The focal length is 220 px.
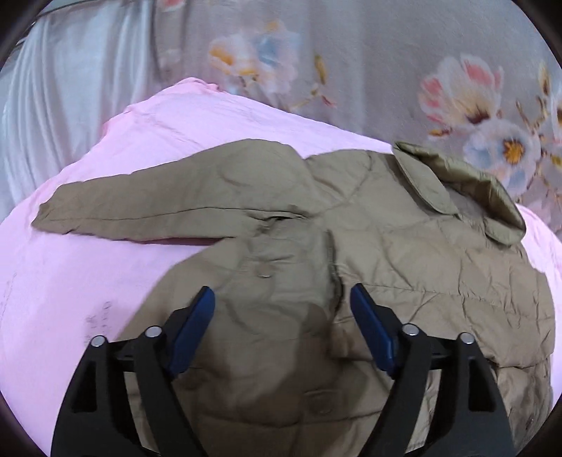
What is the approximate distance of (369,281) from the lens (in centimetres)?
15.1

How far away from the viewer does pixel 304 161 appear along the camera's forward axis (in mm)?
274

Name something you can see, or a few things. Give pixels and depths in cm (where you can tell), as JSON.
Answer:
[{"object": "pink sheet", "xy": [98, 316]}, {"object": "quilted khaki jacket", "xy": [403, 246], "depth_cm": 18.6}]

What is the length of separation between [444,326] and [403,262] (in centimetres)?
7.1

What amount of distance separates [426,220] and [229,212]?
0.738 feet

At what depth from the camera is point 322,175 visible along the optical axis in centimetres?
25.4

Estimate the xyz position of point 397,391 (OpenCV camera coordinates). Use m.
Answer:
(0.033, 0.046, 0.042)

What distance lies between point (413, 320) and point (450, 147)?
41.7 cm

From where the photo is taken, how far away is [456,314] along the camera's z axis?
0.126 meters

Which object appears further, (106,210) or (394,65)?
(394,65)

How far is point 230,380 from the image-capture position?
9.3cm

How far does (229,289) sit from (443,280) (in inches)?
7.27

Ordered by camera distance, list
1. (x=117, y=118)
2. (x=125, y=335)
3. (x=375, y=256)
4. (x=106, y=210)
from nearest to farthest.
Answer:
1. (x=125, y=335)
2. (x=375, y=256)
3. (x=106, y=210)
4. (x=117, y=118)

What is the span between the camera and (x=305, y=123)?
418mm

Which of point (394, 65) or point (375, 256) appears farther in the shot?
point (394, 65)

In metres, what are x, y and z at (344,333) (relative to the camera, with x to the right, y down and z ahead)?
(0.038, 0.063, 0.115)

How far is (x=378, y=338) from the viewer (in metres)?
0.071

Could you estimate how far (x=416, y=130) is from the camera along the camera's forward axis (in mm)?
357
